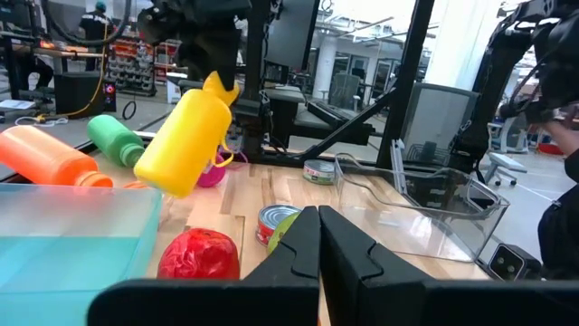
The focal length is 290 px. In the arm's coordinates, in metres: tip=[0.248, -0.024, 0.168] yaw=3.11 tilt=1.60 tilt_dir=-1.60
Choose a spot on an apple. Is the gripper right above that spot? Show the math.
Apple: at (200, 254)
Spot straight below the gripper: below the image
Offset right in the image ≈ -0.080 m
Offset up in the image ≈ 0.138 m
Image right, in the arm's axes = (cos(yaw), sin(yaw)) = (cos(3.11), sin(3.11)) = (-1.000, 0.032)
Image up, in the arm's axes = (-sin(yaw), cos(yaw)) = (-0.032, -1.000)
Move = offset right × image right + offset up × image up = -0.080 × (-1.000, 0.032) + 0.138 × (-0.032, -1.000) = (0.076, -0.141) m
New position = tip + move = (0.248, -0.024) + (0.076, -0.141) = (0.324, -0.165) m
Length of the move = √(0.076² + (-0.141)²) = 0.160 m
Lined up (within 0.02 m)? 0.160 ≥ 0.02, so no
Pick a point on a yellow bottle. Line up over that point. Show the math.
Yellow bottle: at (179, 153)
Spot straight below the gripper: below the image
Offset right in the image ≈ -0.140 m
Offset up in the image ≈ 0.243 m
Image right, in the arm's axes = (cos(yaw), sin(yaw)) = (cos(3.11), sin(3.11)) = (-1.000, 0.032)
Image up, in the arm's axes = (-sin(yaw), cos(yaw)) = (-0.032, -1.000)
Move = offset right × image right + offset up × image up = -0.140 × (-1.000, 0.032) + 0.243 × (-0.032, -1.000) = (0.132, -0.247) m
New position = tip + move = (0.248, -0.024) + (0.132, -0.247) = (0.380, -0.271) m
Length of the move = √(0.132² + (-0.247)²) = 0.280 m
Lined up before the move (within 0.02 m)? 0.280 ≥ 0.02, so no
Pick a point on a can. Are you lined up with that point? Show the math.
Can: at (274, 213)
Spot straight below the gripper: below the image
Offset right in the image ≈ -0.016 m
Offset up in the image ≈ 0.305 m
Image right, in the arm's axes = (cos(yaw), sin(yaw)) = (cos(3.11), sin(3.11)) = (-1.000, 0.032)
Image up, in the arm's axes = (-sin(yaw), cos(yaw)) = (-0.032, -1.000)
Move = offset right × image right + offset up × image up = -0.016 × (-1.000, 0.032) + 0.305 × (-0.032, -1.000) = (0.006, -0.306) m
New position = tip + move = (0.248, -0.024) + (0.006, -0.306) = (0.254, -0.330) m
Length of the move = √(0.006² + (-0.306)²) = 0.306 m
Lined up (within 0.02 m)? 0.306 ≥ 0.02, so no
